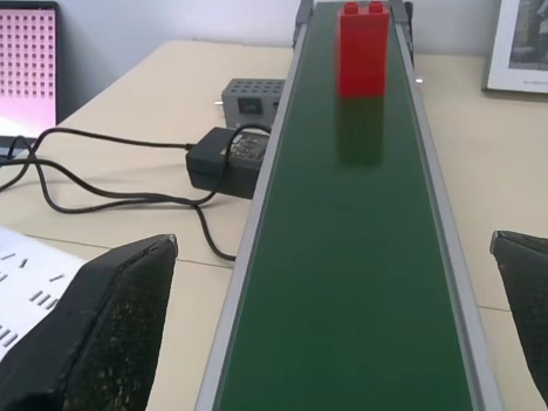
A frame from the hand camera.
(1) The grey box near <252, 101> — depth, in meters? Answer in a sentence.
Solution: The z-distance from the camera to the grey box near <252, 101> is 0.451 metres.
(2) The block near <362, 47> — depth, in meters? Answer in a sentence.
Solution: The z-distance from the camera to the block near <362, 47> is 0.317 metres.
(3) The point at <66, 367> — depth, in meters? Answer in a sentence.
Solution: The z-distance from the camera to the point at <66, 367> is 0.060 metres.
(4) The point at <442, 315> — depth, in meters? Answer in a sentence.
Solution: The z-distance from the camera to the point at <442, 315> is 0.176 metres.
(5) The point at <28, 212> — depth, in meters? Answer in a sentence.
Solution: The z-distance from the camera to the point at <28, 212> is 0.388 metres.
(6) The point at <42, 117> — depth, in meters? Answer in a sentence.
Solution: The z-distance from the camera to the point at <42, 117> is 0.832 metres.
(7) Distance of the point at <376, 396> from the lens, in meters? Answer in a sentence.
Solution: The camera depth at the point at <376, 396> is 0.153 metres.
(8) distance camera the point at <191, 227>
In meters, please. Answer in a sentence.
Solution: From the viewpoint of this photo, the point at <191, 227> is 0.352 metres away.
